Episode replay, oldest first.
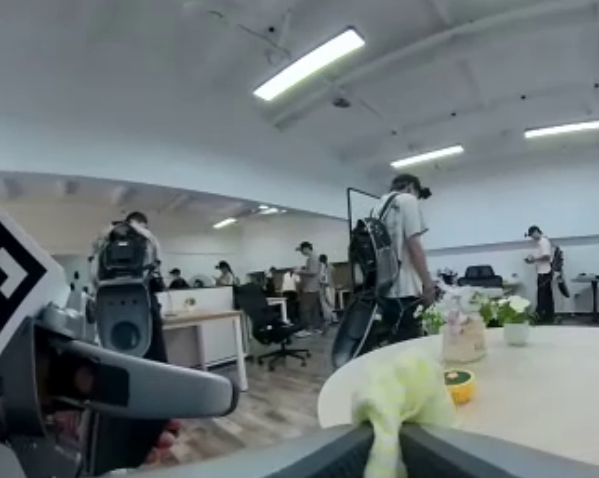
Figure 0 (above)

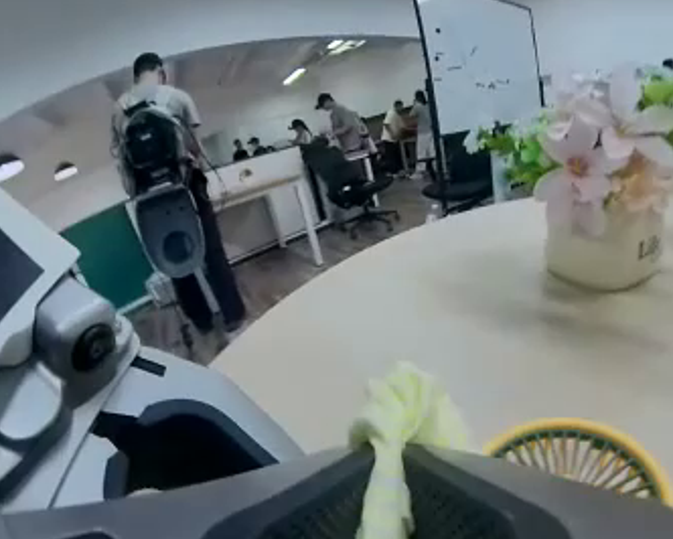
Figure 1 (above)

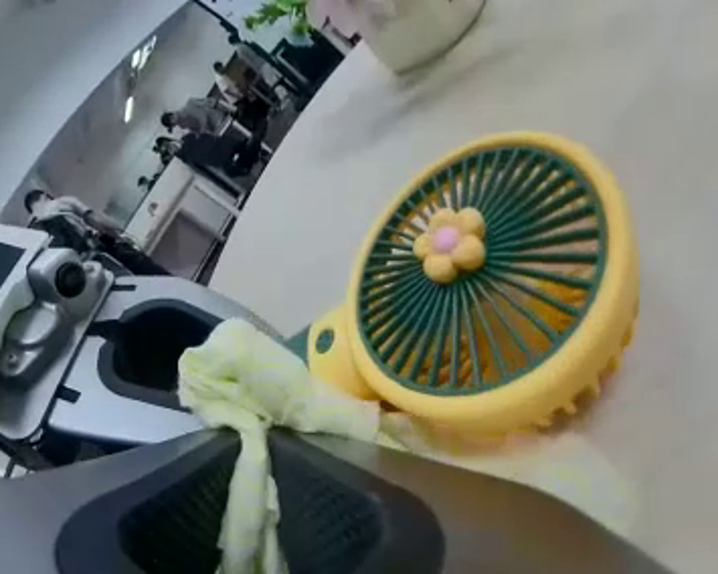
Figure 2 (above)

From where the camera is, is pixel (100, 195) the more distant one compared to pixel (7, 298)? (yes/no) Yes
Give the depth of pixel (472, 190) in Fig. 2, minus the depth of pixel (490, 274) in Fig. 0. -2617 mm
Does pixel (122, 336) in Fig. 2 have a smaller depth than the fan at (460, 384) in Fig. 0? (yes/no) Yes
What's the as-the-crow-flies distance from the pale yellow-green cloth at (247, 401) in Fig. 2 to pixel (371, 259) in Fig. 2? ~66 mm
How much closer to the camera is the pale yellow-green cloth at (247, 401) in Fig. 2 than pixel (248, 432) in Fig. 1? 27 mm
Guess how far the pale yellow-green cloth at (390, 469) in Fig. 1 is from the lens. ~93 mm
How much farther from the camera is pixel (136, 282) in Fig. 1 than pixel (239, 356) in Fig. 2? 3025 mm
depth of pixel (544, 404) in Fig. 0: ~288 mm
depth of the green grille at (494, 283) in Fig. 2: ~80 mm
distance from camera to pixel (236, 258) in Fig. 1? ~3271 mm
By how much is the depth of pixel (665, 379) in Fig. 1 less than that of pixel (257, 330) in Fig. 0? 3445 mm
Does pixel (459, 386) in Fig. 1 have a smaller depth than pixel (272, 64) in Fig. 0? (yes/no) Yes
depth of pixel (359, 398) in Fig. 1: ~197 mm
